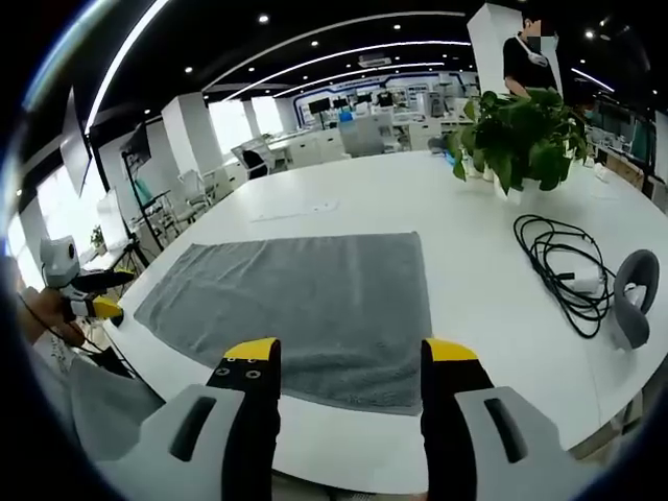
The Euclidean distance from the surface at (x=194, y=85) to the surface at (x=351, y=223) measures 5.183 metres.
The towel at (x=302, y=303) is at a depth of 0.341 metres.
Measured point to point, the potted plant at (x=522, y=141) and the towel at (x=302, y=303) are 0.522 metres apart.
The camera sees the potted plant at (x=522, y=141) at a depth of 0.298 metres.
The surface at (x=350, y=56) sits 4.510 metres from the camera.
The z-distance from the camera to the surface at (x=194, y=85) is 2.896 metres.
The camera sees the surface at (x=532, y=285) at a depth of 0.251 metres.
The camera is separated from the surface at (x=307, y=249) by 0.467 metres.
